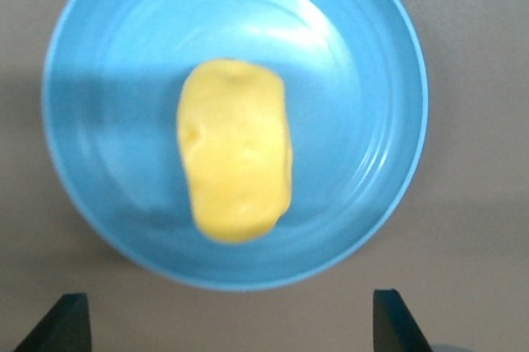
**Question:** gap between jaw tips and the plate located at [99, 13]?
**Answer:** 16.3 centimeters

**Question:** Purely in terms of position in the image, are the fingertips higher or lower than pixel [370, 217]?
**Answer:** lower

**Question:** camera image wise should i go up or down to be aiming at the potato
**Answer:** up

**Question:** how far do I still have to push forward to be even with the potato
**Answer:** 6.3 centimeters

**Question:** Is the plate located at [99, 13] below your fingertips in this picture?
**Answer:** no

